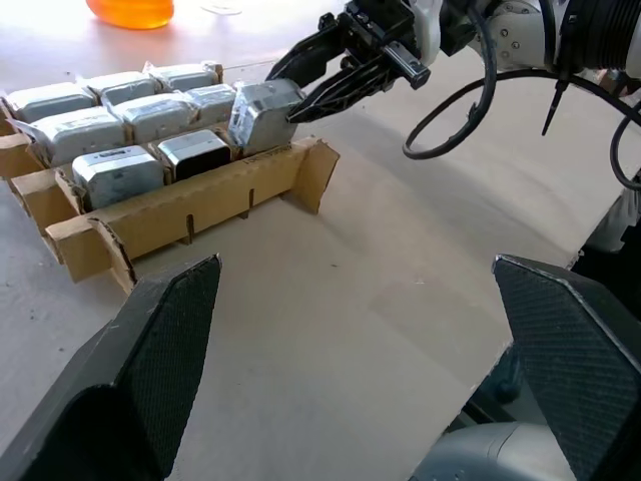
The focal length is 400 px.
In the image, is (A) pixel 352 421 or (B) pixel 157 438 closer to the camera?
(B) pixel 157 438

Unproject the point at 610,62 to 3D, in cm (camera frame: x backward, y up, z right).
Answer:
(-24.2, 11.0, 17.6)

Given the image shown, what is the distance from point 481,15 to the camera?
25.4cm

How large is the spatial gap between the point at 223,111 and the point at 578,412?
240 millimetres

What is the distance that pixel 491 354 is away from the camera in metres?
0.216

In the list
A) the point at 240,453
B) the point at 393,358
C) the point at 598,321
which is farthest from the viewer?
the point at 393,358

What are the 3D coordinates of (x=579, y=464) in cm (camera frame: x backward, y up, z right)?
(-6.8, -3.9, 4.5)

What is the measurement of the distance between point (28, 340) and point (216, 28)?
0.442 m

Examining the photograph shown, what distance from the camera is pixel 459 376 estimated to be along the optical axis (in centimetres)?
20.0

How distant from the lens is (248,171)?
9.39 inches

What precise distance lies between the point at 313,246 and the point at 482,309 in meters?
0.109

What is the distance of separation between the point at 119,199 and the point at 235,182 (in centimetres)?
6.4

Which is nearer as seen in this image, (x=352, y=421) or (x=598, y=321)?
(x=598, y=321)

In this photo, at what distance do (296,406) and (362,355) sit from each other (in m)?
0.044

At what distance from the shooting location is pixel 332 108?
0.817ft

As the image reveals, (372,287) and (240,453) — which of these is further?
(372,287)

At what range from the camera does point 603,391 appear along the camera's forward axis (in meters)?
0.062

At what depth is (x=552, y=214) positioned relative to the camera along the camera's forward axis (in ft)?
1.096

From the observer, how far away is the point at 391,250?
25.9cm

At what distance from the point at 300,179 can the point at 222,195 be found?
0.063 m

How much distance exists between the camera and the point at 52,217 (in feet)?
0.668

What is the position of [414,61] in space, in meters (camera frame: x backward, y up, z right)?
(-0.240, 0.110, 0.055)

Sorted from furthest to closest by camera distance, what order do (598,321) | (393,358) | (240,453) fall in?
(393,358) → (240,453) → (598,321)
